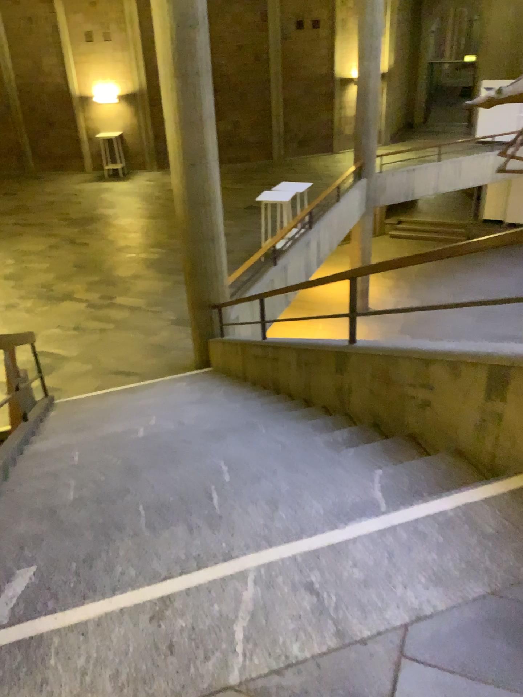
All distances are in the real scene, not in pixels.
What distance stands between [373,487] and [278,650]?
84 cm

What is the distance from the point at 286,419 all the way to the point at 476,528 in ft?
6.25

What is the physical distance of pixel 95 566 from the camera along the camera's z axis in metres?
1.87

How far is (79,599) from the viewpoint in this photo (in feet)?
5.43

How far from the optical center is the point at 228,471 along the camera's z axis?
268 centimetres

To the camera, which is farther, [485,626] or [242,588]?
[242,588]

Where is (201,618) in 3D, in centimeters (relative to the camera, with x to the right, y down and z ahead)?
(-15, 72, 151)

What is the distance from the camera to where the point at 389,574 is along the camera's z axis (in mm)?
1594

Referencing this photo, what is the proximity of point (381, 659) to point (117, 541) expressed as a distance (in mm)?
1026

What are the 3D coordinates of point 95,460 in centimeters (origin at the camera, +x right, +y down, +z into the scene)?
(-94, 68, 333)

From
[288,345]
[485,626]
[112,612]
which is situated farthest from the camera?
[288,345]

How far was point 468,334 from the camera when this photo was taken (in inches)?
106

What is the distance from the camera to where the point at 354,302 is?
128 inches

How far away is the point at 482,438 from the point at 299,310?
2178 millimetres

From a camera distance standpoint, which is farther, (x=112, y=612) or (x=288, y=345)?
(x=288, y=345)

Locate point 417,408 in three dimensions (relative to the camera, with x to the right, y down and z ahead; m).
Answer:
(0.69, 0.30, 2.56)

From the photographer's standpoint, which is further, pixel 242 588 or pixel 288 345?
pixel 288 345

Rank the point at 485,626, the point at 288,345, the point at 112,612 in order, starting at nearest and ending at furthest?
1. the point at 485,626
2. the point at 112,612
3. the point at 288,345

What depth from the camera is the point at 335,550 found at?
65.9 inches

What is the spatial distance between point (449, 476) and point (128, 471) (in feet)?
5.30

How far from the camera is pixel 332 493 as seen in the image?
219 cm

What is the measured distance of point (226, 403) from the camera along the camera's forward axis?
4496 mm

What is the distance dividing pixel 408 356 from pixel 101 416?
2.96 meters
